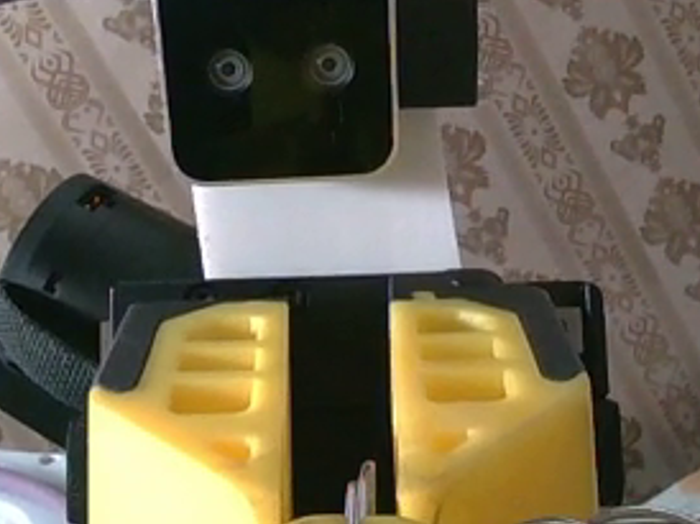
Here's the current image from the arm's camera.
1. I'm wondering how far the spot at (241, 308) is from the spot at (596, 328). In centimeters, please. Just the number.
7.3
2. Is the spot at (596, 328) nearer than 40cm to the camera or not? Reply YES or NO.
YES.
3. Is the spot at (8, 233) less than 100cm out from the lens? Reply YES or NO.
YES.
